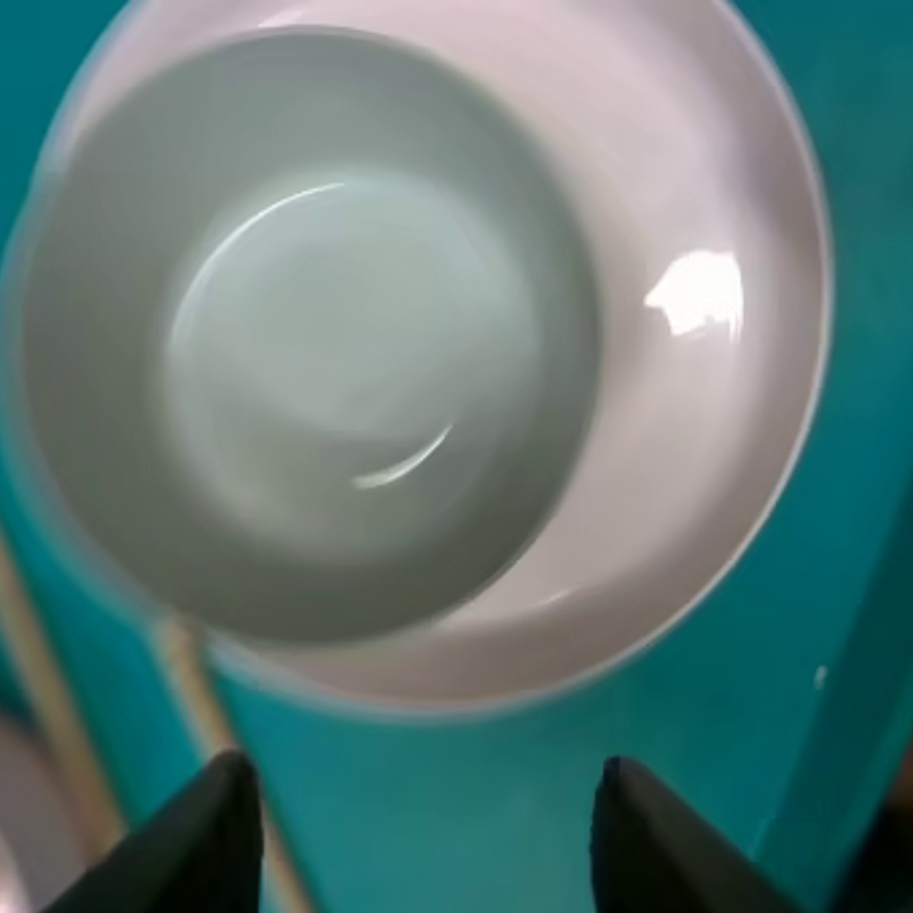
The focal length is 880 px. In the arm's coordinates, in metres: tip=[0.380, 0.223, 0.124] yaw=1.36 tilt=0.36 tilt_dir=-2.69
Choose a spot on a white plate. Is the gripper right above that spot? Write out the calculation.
White plate: pixel (636, 82)
Where the gripper would land: (534, 561)
Offset right in the picture ≈ 0.019 m
Offset up in the picture ≈ 0.106 m
Picture right, in the arm's axes = (cos(yaw), sin(yaw)) = (cos(1.36), sin(1.36)) = (0.209, 0.978)
Picture up, in the arm's axes = (-sin(yaw), cos(yaw)) = (-0.978, 0.209)
Move = offset right × picture right + offset up × picture up = 0.019 × (0.209, 0.978) + 0.106 × (-0.978, 0.209) = (-0.100, 0.041) m
New position = tip + move = (0.380, 0.223) + (-0.100, 0.041) = (0.280, 0.264) m
Length of the move = √((-0.100)² + 0.041²) = 0.108 m
Lined up (within 0.02 m)? 0.108 ≥ 0.02, so no
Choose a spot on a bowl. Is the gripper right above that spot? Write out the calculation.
Bowl: pixel (302, 348)
Where the gripper would land: (534, 561)
Offset right in the picture ≈ -0.059 m
Offset up in the picture ≈ 0.049 m
Picture right, in the arm's axes = (cos(yaw), sin(yaw)) = (cos(1.36), sin(1.36)) = (0.209, 0.978)
Picture up, in the arm's axes = (-sin(yaw), cos(yaw)) = (-0.978, 0.209)
Move = offset right × picture right + offset up × picture up = -0.059 × (0.209, 0.978) + 0.049 × (-0.978, 0.209) = (-0.060, -0.047) m
New position = tip + move = (0.380, 0.223) + (-0.060, -0.047) = (0.320, 0.176) m
Length of the move = √((-0.060)² + (-0.047)²) = 0.076 m
Lined up (within 0.02 m)? 0.076 ≥ 0.02, so no
